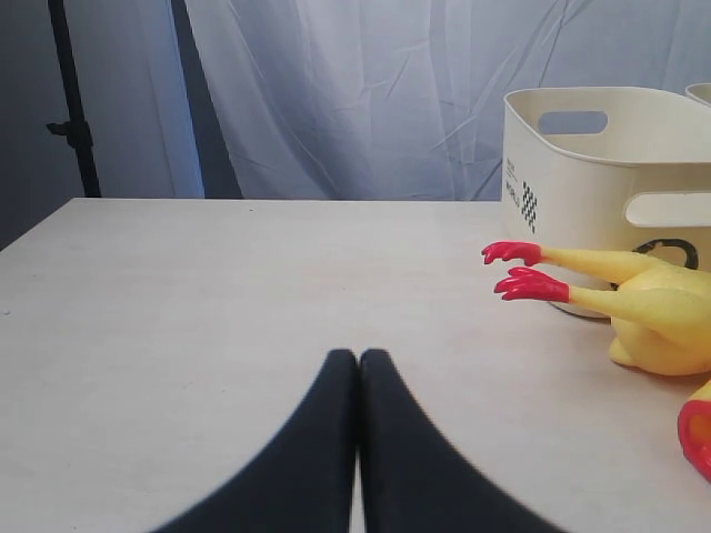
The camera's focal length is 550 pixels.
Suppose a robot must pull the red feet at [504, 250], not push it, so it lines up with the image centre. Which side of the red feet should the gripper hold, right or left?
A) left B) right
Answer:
A
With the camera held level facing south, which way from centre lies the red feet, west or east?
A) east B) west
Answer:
B
